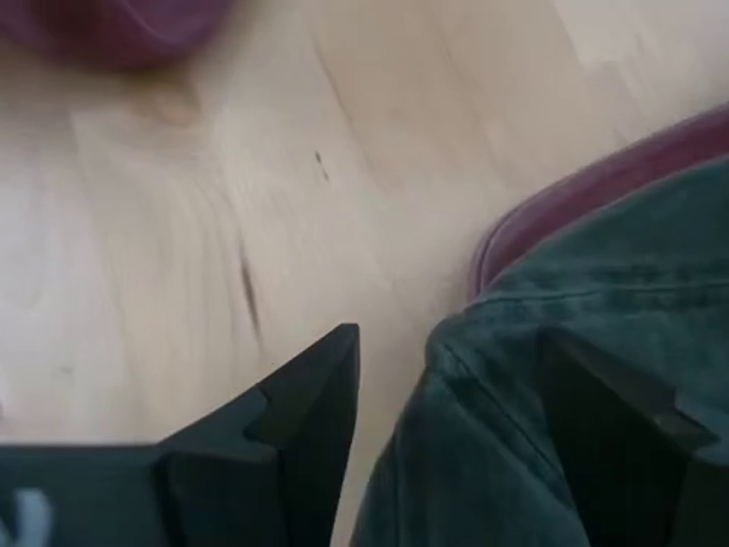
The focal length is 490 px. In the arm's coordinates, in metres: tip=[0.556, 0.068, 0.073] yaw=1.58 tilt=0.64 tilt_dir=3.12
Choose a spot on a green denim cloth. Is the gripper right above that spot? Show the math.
Green denim cloth: at (719, 278)
Spot straight below the gripper: (447, 363)
Error right in the picture ≈ 0.078 m
Error up in the picture ≈ 0.023 m
Picture right, in the arm's axes = (cos(yaw), sin(yaw)) = (cos(1.58), sin(1.58)) = (-0.009, 1.000)
Picture up, in the arm's axes = (-sin(yaw), cos(yaw)) = (-1.000, -0.009)
Move = error right · picture right + error up · picture up = 0.078 · (-0.009, 1.000) + 0.023 · (-1.000, -0.009) = (-0.024, 0.078) m
Target = tip + move = (0.556, 0.068) + (-0.024, 0.078) = (0.532, 0.146) m
Length of the move = √((-0.024)² + 0.078²) = 0.082 m
Lined up (within 0.02 m)? 0.082 ≥ 0.02, so no
